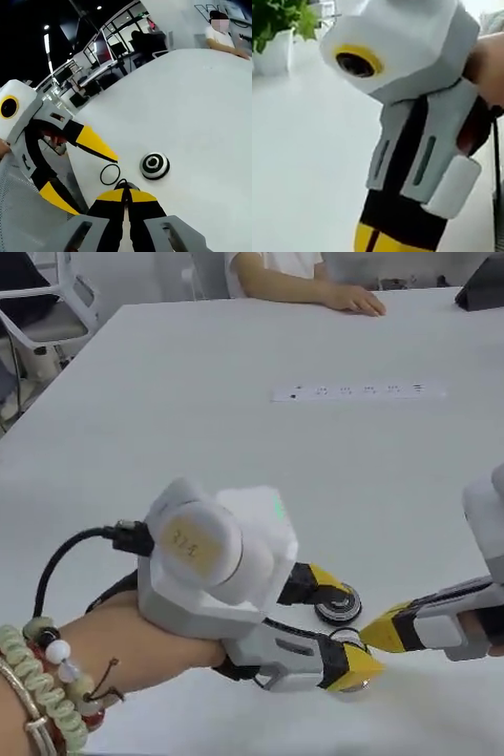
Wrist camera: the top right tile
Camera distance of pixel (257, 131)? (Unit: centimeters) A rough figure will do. 45 centimeters
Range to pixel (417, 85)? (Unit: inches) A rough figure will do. 6 inches
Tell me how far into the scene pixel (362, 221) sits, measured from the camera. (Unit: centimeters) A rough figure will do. 17 centimeters
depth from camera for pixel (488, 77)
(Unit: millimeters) 164 millimeters
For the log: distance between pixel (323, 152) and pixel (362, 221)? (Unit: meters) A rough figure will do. 0.22 meters
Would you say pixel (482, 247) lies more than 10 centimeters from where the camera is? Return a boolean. True
